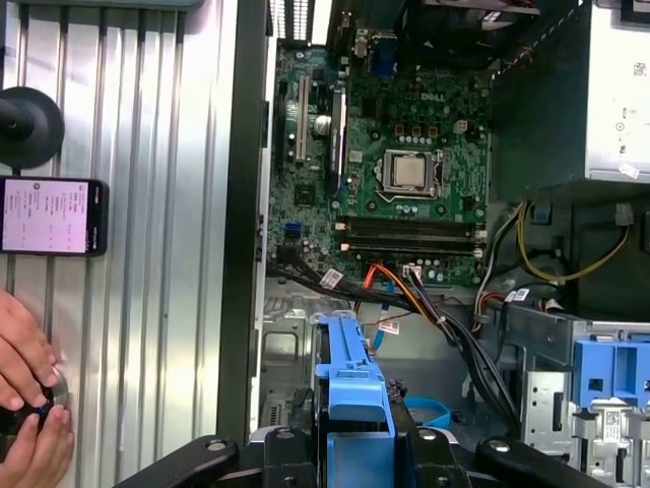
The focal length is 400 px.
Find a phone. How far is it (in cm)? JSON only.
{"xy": [53, 216], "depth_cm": 40.6}
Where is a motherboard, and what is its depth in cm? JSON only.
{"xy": [380, 170], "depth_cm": 42.4}
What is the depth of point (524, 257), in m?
0.406
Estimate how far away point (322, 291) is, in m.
0.362
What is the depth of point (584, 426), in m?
0.287
